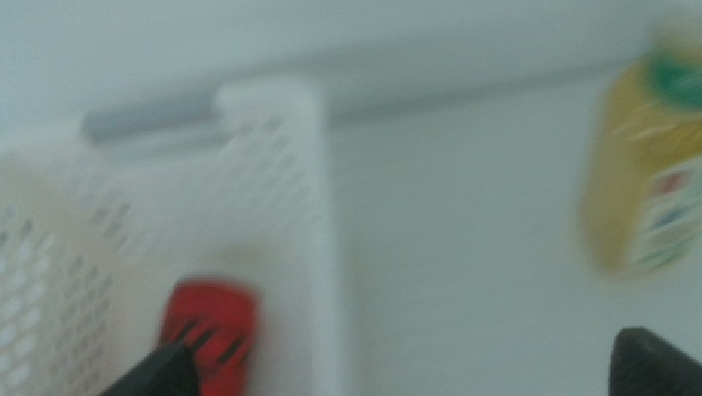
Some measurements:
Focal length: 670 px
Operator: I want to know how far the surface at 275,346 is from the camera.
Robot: Roughly 0.421 m.
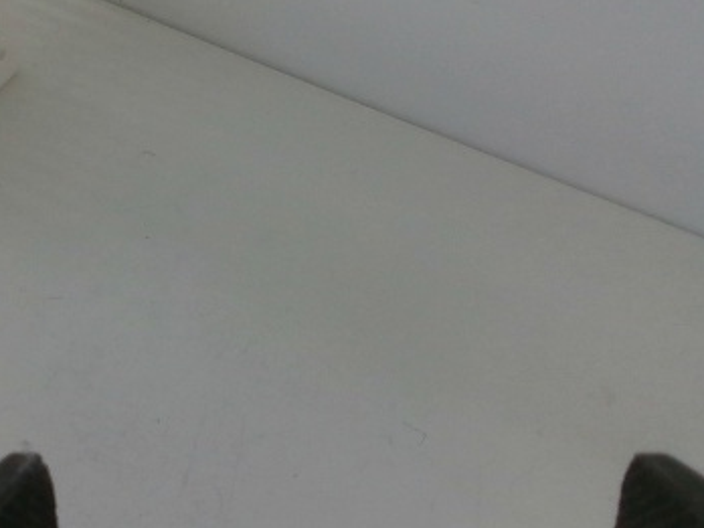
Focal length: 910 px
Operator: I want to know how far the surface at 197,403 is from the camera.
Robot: Roughly 0.520 m.
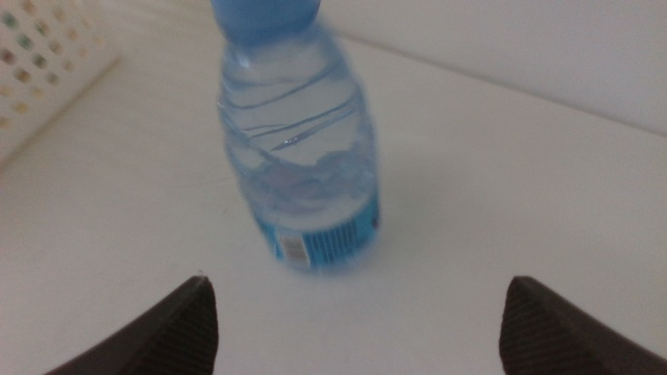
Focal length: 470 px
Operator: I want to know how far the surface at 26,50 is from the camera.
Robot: Roughly 0.333 m.
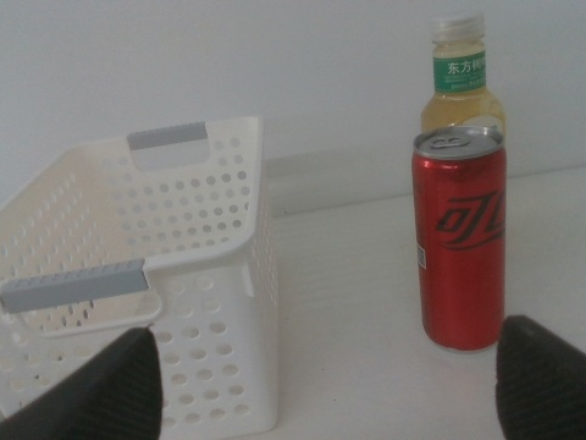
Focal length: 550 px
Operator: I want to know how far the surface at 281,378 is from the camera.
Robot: Roughly 0.399 m.
